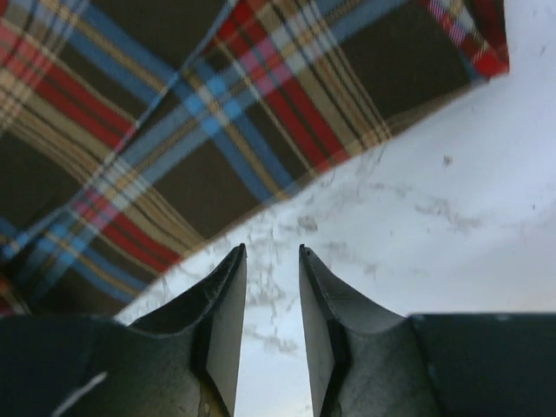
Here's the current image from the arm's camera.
Operator: Quick one: the point at (321, 301) nearer the lens than the point at (473, 228)? True or false?
Robot: True.
Operator: depth from camera for the point at (510, 285)
Round it.
Robot: 21 cm.
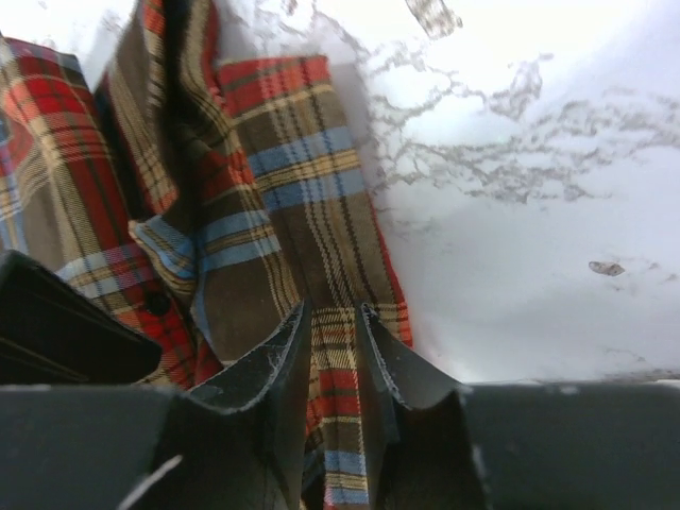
Operator: Quick one: the point at (162, 141) nearer the lens than the point at (154, 289)? True or false?
Robot: True.
Operator: depth from camera for the point at (656, 125)
Round it.
Robot: 9 cm.
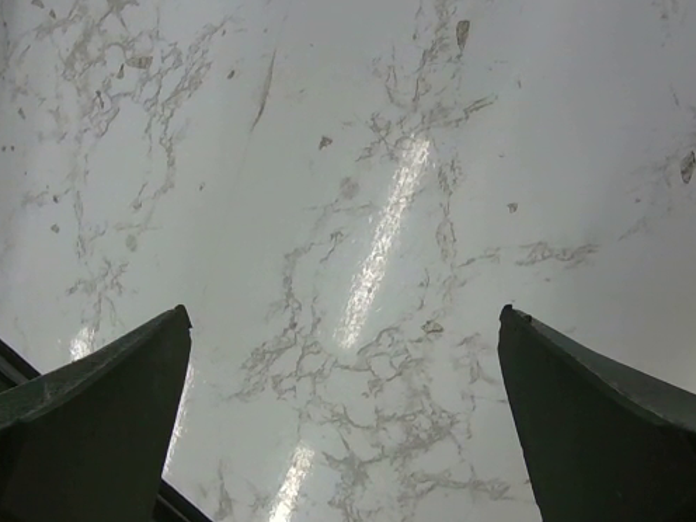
Operator: Quick one: the point at (343, 159) nearer the lens than the point at (62, 75)? True or false?
Robot: True.
Operator: depth from camera for the point at (76, 146)
Round it.
Robot: 44 cm.
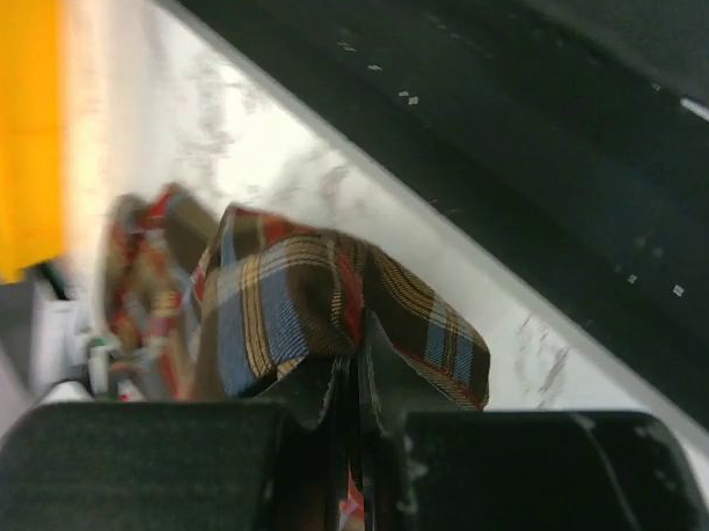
Operator: Quick one: the point at (565, 329) nearer the lens than the point at (669, 191)? True or false?
Robot: False.
Operator: depth from camera for the point at (528, 367)
Round it.
Robot: 21 cm.
